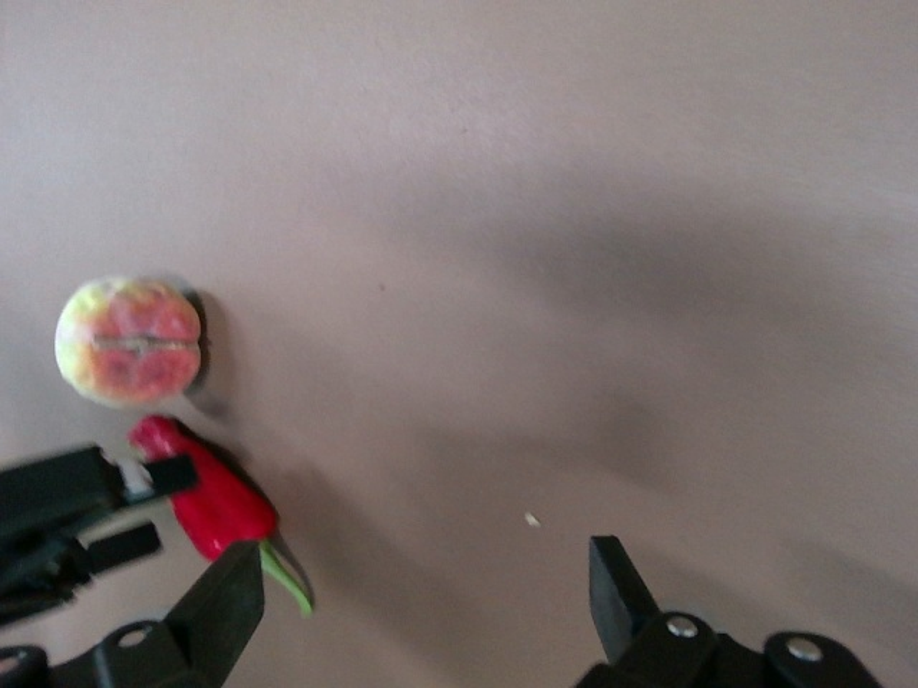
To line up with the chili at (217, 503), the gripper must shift left.
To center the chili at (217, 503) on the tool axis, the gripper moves 128 millimetres to the left and 48 millimetres down.
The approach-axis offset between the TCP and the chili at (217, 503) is 149 millimetres.
